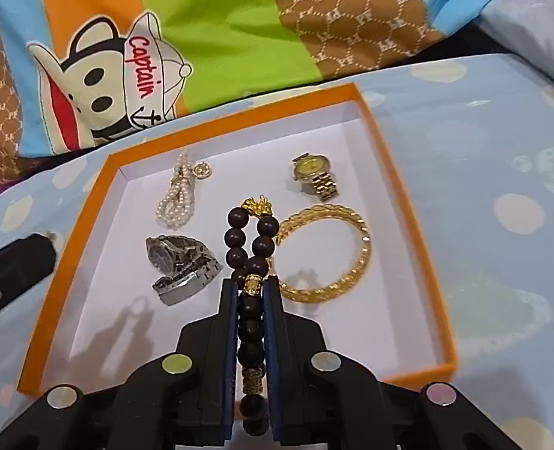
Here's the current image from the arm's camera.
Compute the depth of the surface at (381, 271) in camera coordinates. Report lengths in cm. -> 17.9 cm
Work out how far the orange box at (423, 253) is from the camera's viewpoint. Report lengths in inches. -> 6.1 in
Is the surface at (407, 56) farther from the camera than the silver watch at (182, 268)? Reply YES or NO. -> YES
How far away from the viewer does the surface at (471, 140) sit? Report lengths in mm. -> 218 mm
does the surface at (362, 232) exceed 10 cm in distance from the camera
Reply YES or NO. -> YES
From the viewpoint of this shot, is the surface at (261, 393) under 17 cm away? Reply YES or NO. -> YES
